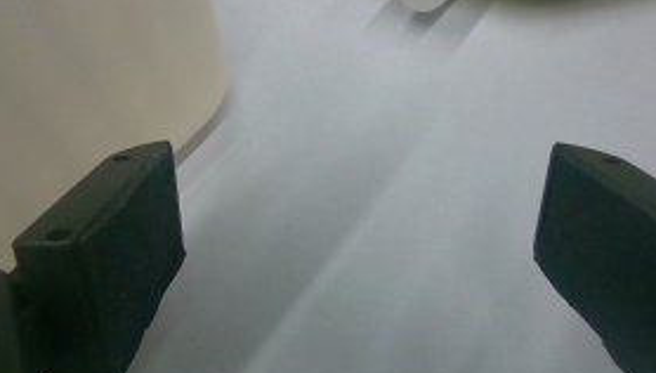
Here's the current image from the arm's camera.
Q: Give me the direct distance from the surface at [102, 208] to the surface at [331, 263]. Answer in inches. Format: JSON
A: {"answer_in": 2.8}
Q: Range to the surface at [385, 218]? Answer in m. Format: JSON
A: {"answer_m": 0.142}
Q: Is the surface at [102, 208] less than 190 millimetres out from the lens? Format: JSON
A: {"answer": true}
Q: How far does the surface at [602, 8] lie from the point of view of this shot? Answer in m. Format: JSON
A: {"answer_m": 0.182}
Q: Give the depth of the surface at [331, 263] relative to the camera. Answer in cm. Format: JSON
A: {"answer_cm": 13.6}
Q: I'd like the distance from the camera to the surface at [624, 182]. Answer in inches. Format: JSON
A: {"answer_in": 3.4}
